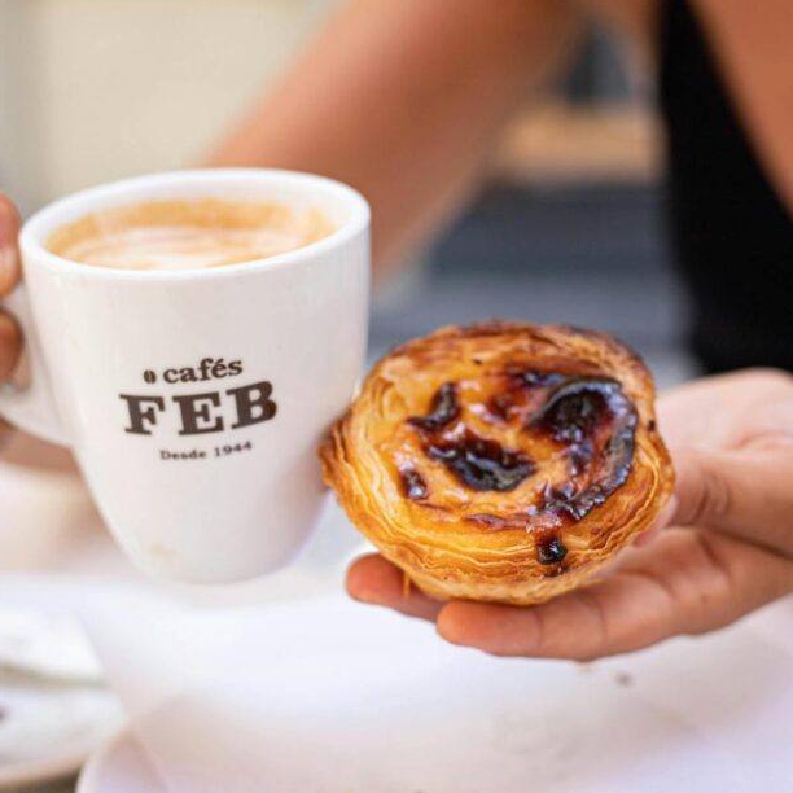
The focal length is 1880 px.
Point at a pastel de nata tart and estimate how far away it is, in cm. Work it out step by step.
Location: (502, 460)
Endpoints: (324, 476), (661, 443)
Size in the image = √((661 − 324)² + (476 − 443)²) = 339 px
Physical size ≈ 7.4 cm
Depth = focal length × physical size / size in the image = 1880 × 7.4 / 339 = 41.0 cm
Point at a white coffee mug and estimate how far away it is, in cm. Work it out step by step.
Location: (197, 376)
Endpoints: (174, 579), (222, 169)
Size in the image = √((222 − 174)² + (579 − 169)²) = 413 px
Physical size ≈ 9.0 cm
Depth = focal length × physical size / size in the image = 1880 × 9.0 / 413 = 41.0 cm
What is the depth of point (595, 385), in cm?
41.9
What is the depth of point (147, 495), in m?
0.42
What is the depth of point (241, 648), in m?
0.48
